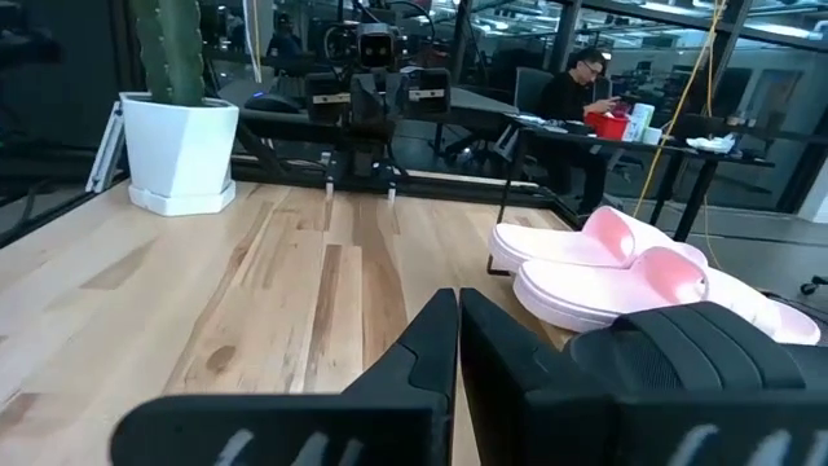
> To center the gripper on the wide strap at (722,356), go left or right? Tell me briefly.
Compared with the jaws, the wide strap at (722,356) is off to the right.
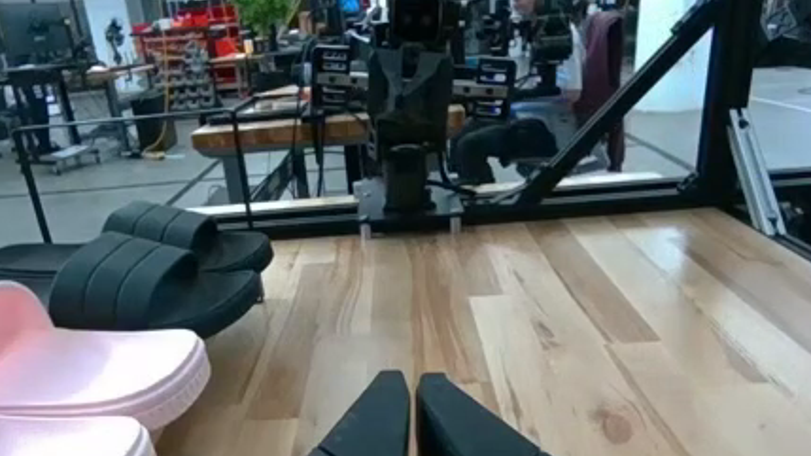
> To center the gripper on the shelved black slide at (129,284), go left or right? Tell me briefly.
Compared with the jaws, the shelved black slide at (129,284) is off to the left.
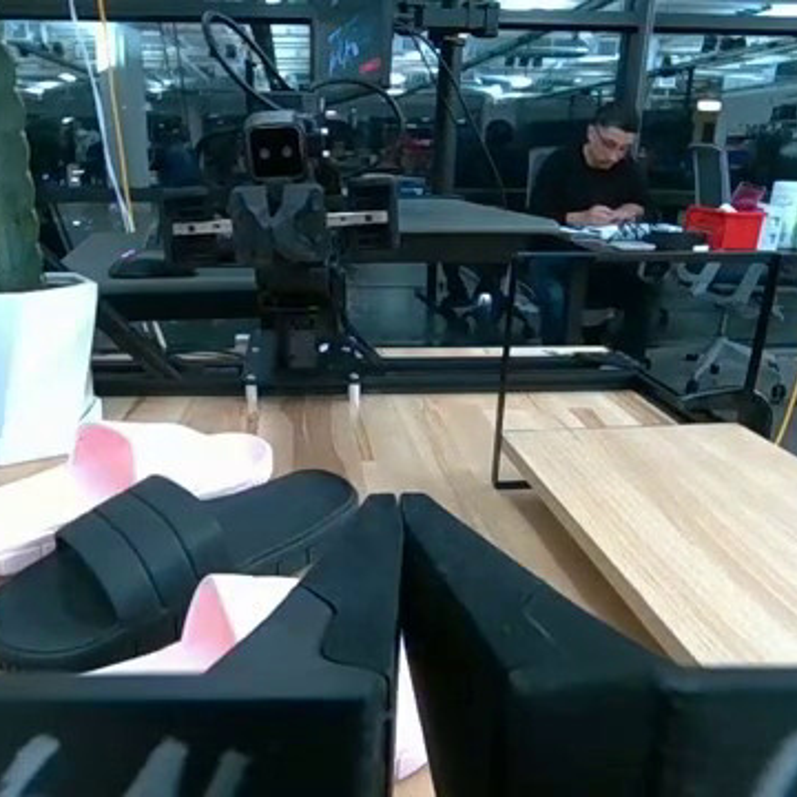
> To center the gripper on the black slide at (85,612), go left or right? Tell me briefly.
Compared with the jaws, the black slide at (85,612) is off to the left.
